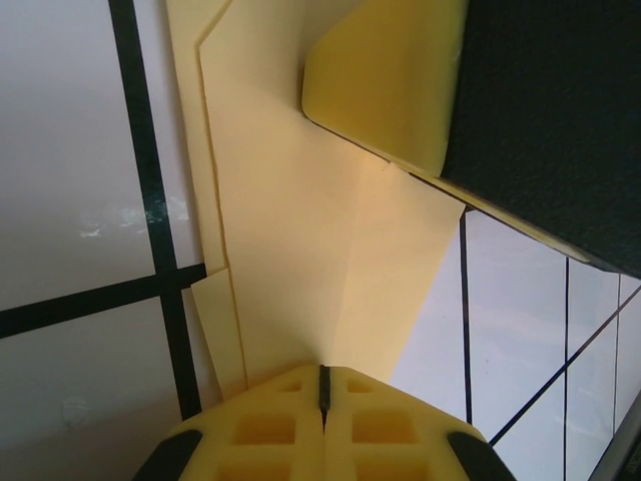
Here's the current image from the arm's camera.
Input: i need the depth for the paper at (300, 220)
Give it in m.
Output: 0.091
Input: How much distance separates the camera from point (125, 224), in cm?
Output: 6.7
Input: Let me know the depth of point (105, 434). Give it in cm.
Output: 6.7
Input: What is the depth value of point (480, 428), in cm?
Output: 15.6
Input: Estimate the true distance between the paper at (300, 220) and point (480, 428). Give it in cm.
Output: 12.2
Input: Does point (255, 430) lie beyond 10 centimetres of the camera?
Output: no
